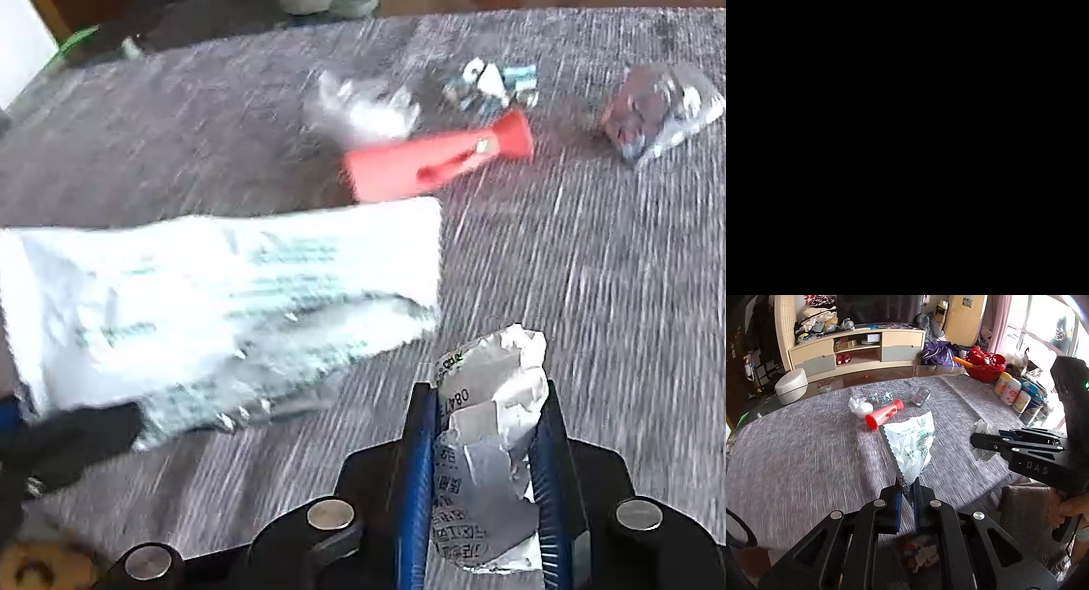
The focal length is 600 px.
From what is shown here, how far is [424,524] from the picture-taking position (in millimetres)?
92

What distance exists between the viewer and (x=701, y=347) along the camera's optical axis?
0.200 meters

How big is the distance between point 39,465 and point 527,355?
0.123 m

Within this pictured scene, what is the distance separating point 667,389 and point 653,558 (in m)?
0.148

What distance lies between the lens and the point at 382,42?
1.320 feet

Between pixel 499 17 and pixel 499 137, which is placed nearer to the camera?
pixel 499 137

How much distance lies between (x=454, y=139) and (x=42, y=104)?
1.807 feet

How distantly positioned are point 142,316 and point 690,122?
247mm

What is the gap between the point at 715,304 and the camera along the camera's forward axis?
0.680 ft

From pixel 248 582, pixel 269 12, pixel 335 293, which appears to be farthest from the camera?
pixel 269 12

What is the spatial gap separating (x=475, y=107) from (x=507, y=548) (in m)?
0.266

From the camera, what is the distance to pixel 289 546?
0.077 metres

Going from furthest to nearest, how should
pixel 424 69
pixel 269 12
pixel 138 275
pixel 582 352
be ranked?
pixel 269 12
pixel 424 69
pixel 582 352
pixel 138 275

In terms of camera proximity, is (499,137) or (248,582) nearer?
(248,582)

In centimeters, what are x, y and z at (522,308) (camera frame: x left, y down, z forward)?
(-6.5, 0.6, 24.0)

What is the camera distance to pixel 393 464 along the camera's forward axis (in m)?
0.095

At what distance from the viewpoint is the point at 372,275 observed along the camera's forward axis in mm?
176

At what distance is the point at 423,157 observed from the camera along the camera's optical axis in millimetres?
275

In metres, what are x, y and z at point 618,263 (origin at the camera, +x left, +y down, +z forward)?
(-0.107, -0.013, 0.236)

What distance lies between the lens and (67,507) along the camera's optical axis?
0.859 ft

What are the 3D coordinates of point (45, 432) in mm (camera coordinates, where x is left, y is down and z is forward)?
(85, 37, 139)

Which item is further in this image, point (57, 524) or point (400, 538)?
point (57, 524)

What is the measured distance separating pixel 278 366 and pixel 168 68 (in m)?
0.436
